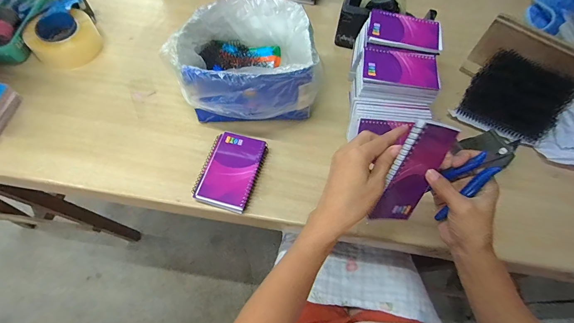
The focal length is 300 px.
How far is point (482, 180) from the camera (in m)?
0.348
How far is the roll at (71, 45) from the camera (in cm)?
63.2
